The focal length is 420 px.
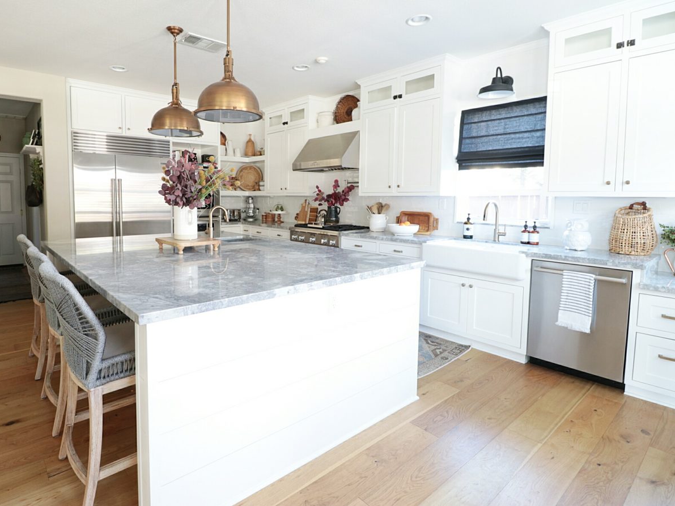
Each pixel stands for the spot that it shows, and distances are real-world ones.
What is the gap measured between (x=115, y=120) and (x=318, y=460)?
4.77m

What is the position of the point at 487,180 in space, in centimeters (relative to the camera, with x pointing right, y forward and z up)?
(145, 407, 70)

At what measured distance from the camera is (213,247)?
9.04ft

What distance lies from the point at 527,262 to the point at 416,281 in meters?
1.11

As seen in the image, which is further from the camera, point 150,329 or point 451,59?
point 451,59

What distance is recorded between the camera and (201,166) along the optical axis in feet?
8.57

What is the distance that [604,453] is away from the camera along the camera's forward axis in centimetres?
213

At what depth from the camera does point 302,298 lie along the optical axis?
1899 mm

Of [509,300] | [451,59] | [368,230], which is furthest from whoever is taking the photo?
[368,230]

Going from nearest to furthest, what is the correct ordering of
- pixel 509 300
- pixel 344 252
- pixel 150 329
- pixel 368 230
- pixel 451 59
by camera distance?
pixel 150 329 → pixel 344 252 → pixel 509 300 → pixel 451 59 → pixel 368 230

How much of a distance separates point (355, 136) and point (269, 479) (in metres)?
3.73

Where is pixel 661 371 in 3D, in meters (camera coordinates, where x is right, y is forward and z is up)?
(1.97, 2.58, -0.72)

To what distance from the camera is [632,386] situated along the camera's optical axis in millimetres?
2720

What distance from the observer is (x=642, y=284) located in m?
2.59

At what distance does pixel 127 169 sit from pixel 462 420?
4750mm

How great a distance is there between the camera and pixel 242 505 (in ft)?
5.68

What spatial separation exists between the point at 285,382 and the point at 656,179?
2.69 meters

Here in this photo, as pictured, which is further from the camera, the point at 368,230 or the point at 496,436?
the point at 368,230

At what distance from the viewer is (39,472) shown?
1919 millimetres

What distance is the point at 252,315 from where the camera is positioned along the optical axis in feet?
5.57

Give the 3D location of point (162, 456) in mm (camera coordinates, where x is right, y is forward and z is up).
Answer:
(-626, 1501, -729)

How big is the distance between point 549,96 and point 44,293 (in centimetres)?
354

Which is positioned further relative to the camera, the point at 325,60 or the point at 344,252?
the point at 325,60
